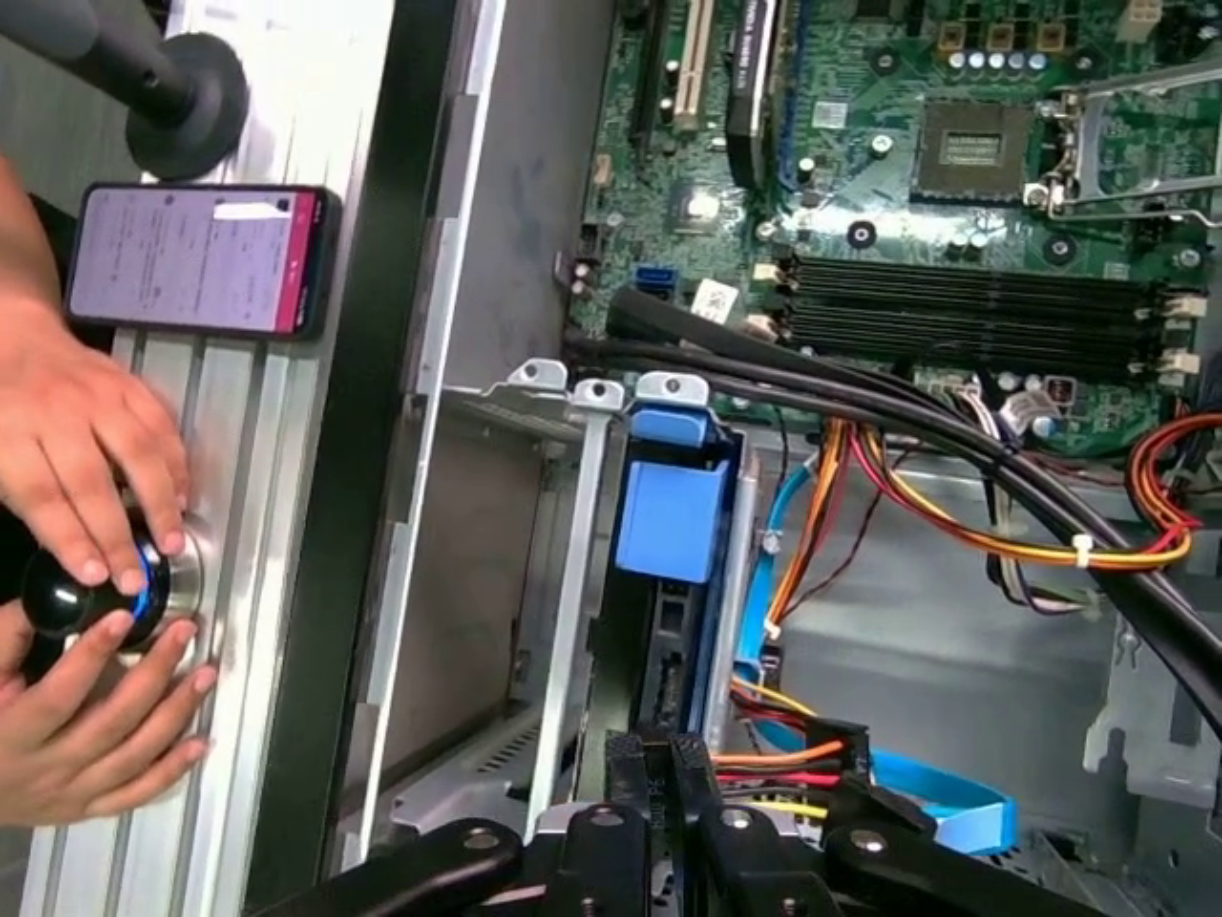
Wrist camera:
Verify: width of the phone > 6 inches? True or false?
False
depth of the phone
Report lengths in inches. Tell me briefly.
I'd estimate 15.5 inches.
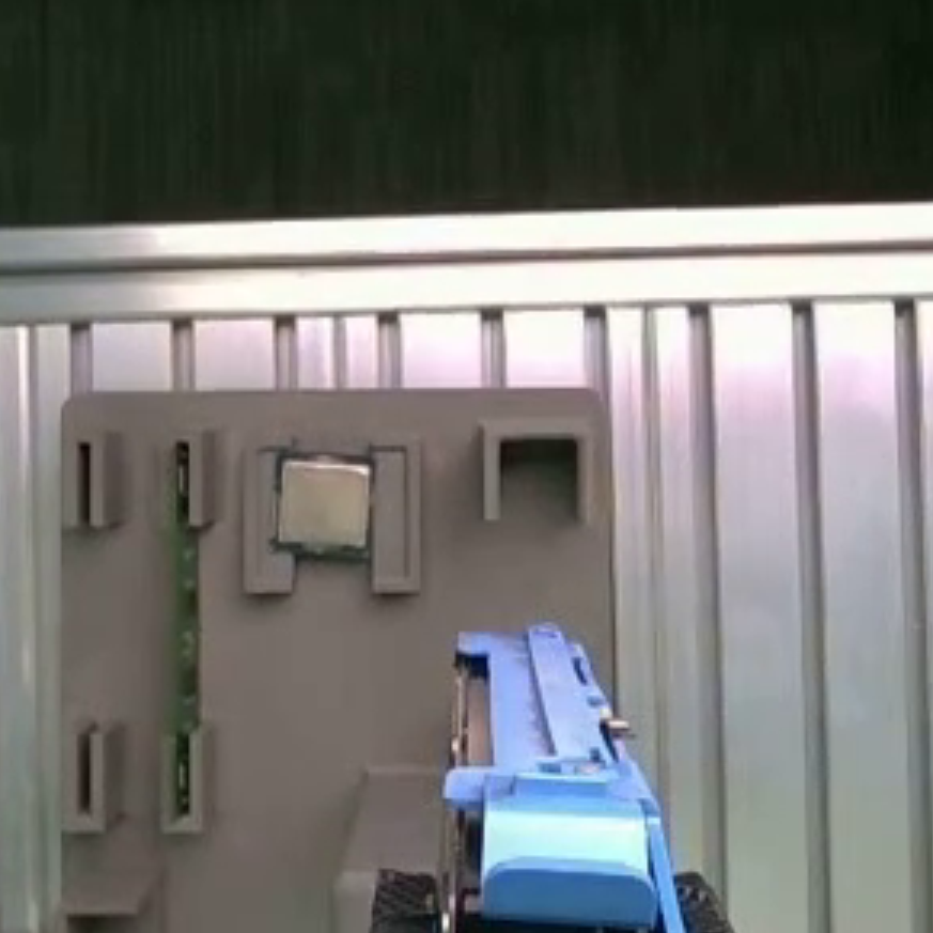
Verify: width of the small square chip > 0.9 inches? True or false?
True
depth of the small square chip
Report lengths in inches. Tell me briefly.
I'd estimate 18.3 inches.
